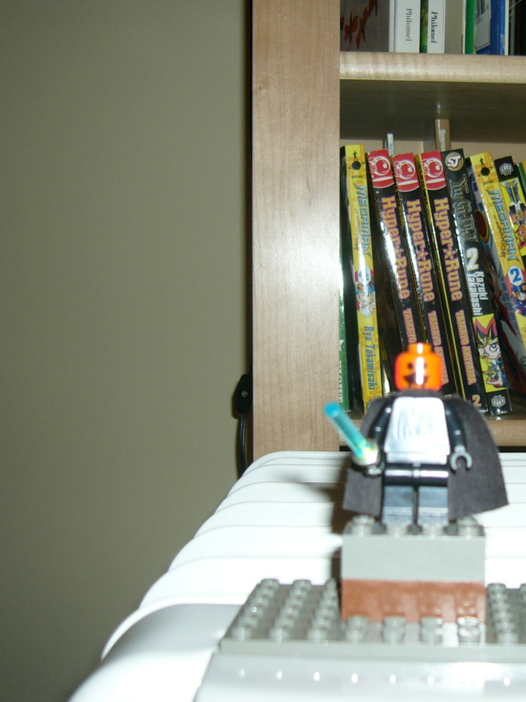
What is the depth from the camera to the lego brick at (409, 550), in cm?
23.7
